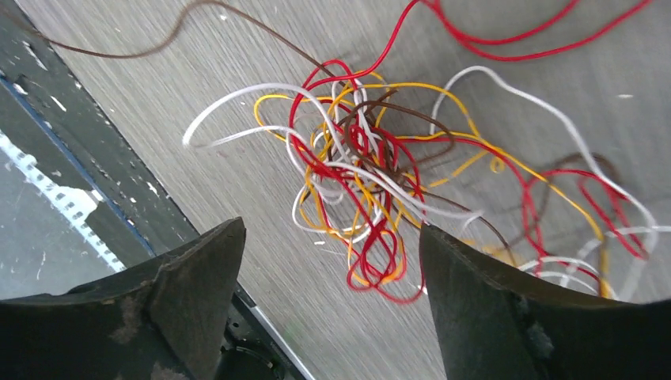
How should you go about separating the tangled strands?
Gently loosen the tangle and ease out one strand at a time, without pulling hard.
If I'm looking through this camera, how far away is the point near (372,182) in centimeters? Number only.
20.2
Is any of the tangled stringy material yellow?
Yes, some is yellow.
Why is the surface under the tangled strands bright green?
The surface under the strands isn't green; it is grey.
